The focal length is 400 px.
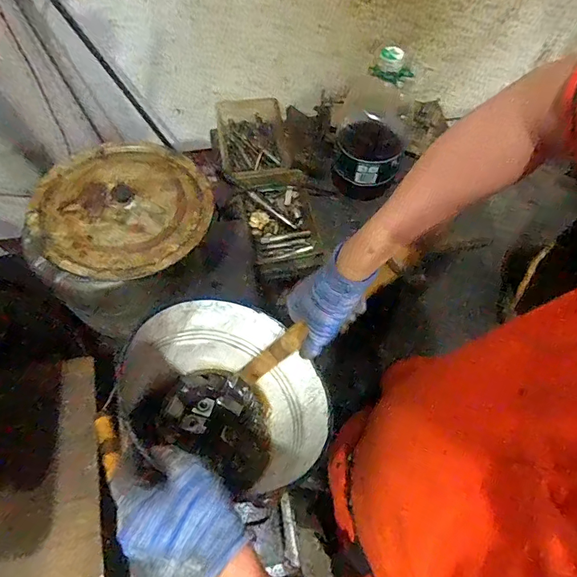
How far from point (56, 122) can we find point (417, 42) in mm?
1021

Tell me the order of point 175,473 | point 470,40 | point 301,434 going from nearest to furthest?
point 175,473 → point 301,434 → point 470,40

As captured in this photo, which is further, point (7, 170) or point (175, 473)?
point (7, 170)

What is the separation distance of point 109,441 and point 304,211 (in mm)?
724

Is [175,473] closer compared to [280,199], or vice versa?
[175,473]

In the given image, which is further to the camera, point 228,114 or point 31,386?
point 228,114

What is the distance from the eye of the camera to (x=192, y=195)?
0.622 meters

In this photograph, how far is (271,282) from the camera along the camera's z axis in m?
0.971

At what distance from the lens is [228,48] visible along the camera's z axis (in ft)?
3.629

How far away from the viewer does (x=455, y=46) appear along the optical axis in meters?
1.223

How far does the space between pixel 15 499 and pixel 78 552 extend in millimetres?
115

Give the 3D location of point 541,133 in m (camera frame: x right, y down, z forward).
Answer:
(0.181, -0.111, 0.290)

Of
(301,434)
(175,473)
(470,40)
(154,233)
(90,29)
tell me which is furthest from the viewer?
(470,40)

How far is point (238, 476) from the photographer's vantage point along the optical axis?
0.518 m

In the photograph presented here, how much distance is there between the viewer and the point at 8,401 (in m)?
0.592

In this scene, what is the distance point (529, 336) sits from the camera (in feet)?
0.859

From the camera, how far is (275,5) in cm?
100.7

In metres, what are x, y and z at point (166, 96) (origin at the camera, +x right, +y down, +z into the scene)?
(-0.366, -0.576, 1.211)

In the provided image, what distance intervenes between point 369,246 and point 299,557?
1.748ft

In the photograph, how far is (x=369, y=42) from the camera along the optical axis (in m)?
1.155

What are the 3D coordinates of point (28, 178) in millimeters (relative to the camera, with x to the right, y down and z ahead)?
(-652, -277, 1017)

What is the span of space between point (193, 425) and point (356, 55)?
1115mm

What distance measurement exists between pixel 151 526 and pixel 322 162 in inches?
37.53
